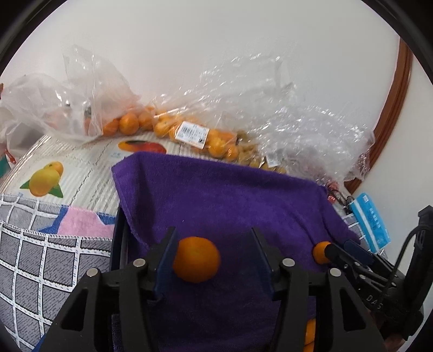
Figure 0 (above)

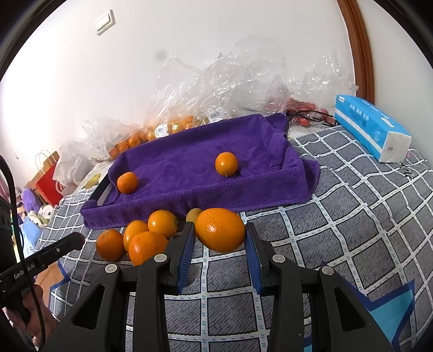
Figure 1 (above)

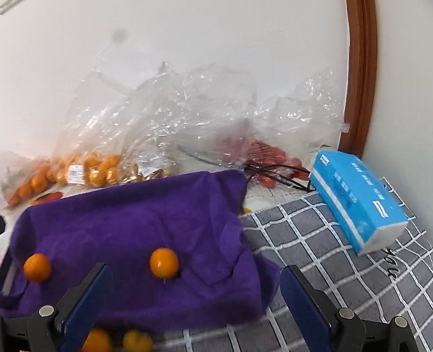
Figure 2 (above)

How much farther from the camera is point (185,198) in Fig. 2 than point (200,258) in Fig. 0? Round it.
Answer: 20 cm
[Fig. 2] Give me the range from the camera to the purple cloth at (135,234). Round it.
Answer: 27 cm
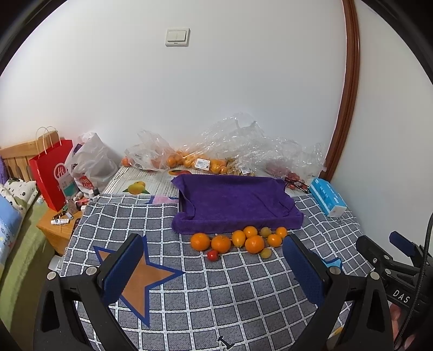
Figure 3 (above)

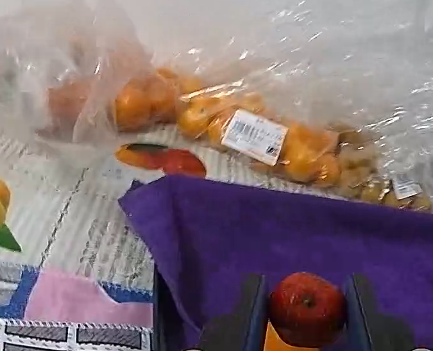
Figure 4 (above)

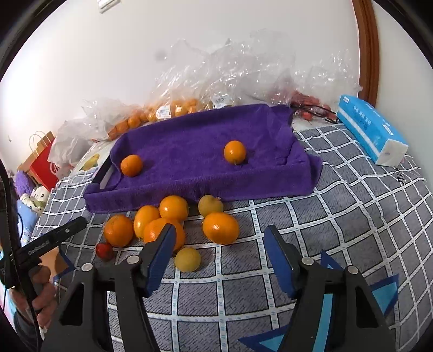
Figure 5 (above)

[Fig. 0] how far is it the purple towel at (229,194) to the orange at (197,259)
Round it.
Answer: 12 cm
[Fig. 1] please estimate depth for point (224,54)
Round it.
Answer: 37 cm
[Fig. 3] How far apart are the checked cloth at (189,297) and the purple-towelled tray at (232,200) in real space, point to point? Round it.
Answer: 31 cm
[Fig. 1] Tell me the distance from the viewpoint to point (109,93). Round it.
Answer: 44 cm
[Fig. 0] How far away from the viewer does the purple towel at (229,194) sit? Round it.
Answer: 23 cm
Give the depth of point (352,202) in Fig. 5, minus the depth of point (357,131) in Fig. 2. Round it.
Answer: -33 cm
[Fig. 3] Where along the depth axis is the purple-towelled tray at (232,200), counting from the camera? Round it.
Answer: 49 cm
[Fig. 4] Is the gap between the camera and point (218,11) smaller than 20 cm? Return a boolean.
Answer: false
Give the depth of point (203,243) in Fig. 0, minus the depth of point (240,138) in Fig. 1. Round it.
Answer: -17 cm
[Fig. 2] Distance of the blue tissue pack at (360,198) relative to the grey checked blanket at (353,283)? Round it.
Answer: 10 cm
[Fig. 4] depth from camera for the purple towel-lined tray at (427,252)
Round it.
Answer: 31 cm
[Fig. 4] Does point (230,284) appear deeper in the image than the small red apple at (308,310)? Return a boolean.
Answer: true
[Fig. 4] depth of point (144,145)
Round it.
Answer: 36 cm
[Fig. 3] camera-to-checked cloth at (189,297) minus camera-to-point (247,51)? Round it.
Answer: -22 cm
